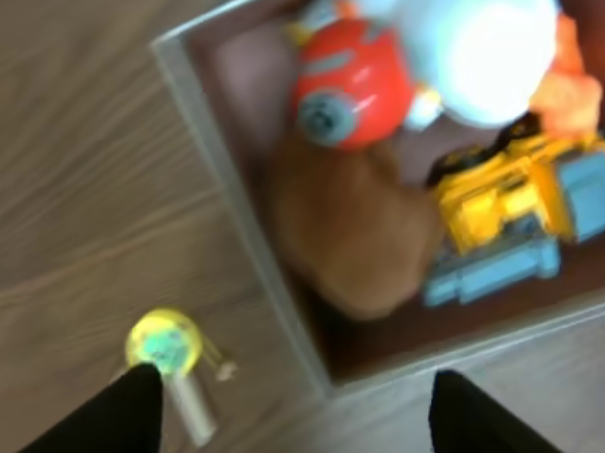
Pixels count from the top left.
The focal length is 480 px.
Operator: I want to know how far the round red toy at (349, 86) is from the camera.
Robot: The range from the camera to the round red toy at (349, 86) is 20.0 centimeters.
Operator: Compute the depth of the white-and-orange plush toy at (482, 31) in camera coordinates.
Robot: In camera coordinates, the white-and-orange plush toy at (482, 31) has a depth of 20.2 centimeters.
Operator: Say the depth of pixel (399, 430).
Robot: Pixel (399, 430) sits 36.1 centimeters from the camera.
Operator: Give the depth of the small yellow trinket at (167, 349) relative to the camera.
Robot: The distance between the lens and the small yellow trinket at (167, 349) is 33.9 centimeters.
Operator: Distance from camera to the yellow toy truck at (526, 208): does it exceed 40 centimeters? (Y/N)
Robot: N.
